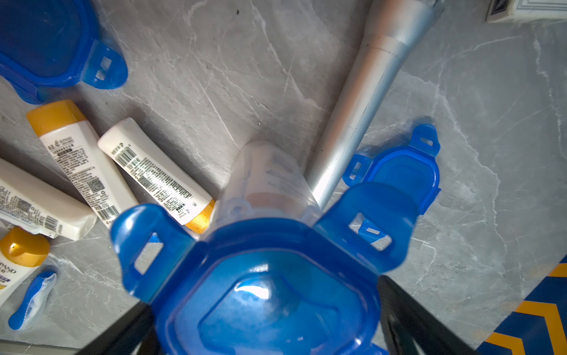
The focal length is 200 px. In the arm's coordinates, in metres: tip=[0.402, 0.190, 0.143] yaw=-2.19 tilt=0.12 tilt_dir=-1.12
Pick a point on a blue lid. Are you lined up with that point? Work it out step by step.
Blue lid: at (50, 43)
Where the gripper would land: (278, 286)
Gap right in the picture ≈ -0.173 m
Gap up in the picture ≈ 0.113 m
Picture right, in the arm's axes = (cos(yaw), sin(yaw)) = (cos(-2.19), sin(-2.19)) = (-0.580, -0.814)
Picture up, in the arm's axes = (-sin(yaw), cos(yaw)) = (0.814, -0.580)
Move = gap right * picture right + gap up * picture up = -0.173 * (-0.580, -0.814) + 0.113 * (0.814, -0.580) = (0.192, 0.075) m
Goal = tip + move = (0.402, 0.190) + (0.192, 0.075) = (0.594, 0.265) m
Distance to move = sqrt(0.192^2 + 0.075^2) = 0.206 m
Lined up (within 0.02 m)? 0.206 >= 0.02, so no
